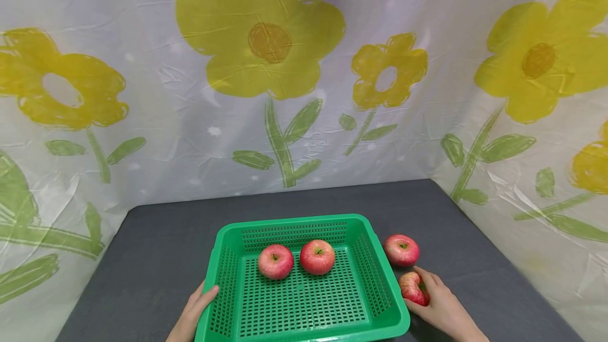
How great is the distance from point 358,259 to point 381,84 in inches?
17.98

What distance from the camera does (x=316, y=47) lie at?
424mm

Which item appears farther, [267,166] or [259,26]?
[267,166]

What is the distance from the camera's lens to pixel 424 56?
497 mm

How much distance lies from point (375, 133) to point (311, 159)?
192mm

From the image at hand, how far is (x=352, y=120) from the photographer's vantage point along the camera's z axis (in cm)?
58.0

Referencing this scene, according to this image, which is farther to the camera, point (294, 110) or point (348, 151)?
point (348, 151)

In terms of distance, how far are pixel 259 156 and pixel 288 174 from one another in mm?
129

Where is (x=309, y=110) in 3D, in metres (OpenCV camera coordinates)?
(0.002, -0.160, 0.537)

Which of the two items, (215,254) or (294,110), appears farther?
(294,110)

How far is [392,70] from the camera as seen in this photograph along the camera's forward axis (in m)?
0.506

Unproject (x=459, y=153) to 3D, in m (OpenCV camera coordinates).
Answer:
(0.455, -0.061, 0.693)

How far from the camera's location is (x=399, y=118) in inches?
23.96

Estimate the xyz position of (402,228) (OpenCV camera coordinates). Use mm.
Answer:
(271, 184, 661)

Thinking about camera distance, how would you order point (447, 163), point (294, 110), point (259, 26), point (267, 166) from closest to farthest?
1. point (259, 26)
2. point (294, 110)
3. point (267, 166)
4. point (447, 163)

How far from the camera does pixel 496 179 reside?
0.566 metres

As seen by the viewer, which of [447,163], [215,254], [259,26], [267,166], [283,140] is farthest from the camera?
[447,163]

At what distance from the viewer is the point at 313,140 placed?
0.610 m

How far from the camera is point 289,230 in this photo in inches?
21.98

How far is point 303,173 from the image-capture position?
2.310 ft

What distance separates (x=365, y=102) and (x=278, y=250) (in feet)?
1.409

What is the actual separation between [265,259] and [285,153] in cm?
29.4

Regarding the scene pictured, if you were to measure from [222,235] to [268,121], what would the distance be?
11.59 inches
